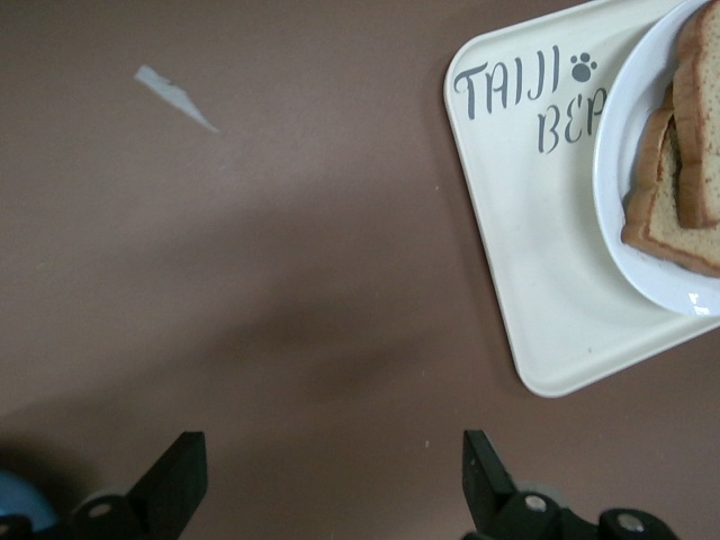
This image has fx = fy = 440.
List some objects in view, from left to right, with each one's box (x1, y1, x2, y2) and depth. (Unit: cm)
1. white paper scrap: [134, 65, 219, 133], 25.7 cm
2. white rectangular tray: [444, 0, 720, 397], 30.1 cm
3. white plate: [593, 0, 720, 316], 30.1 cm
4. bread slice: [621, 88, 720, 277], 29.6 cm

